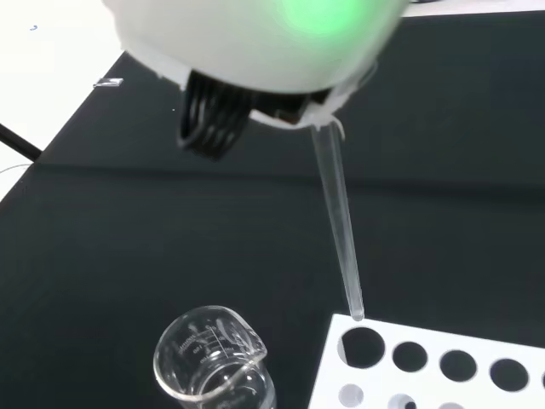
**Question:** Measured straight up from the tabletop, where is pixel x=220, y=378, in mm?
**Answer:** About 26 millimetres.

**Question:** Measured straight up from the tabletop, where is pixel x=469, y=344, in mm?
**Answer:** About 85 millimetres.

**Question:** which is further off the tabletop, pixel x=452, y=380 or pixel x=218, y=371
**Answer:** Pixel x=452, y=380.

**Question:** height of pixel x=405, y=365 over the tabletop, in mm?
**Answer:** About 65 millimetres.

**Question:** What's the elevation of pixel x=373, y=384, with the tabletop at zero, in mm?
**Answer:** About 85 millimetres.

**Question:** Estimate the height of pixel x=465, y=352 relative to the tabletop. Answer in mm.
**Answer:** About 83 millimetres.

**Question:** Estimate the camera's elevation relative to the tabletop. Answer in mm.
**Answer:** About 404 millimetres.

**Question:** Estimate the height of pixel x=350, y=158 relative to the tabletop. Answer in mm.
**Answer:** About 0 millimetres.

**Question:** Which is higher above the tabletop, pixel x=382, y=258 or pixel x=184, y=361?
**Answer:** Pixel x=184, y=361.

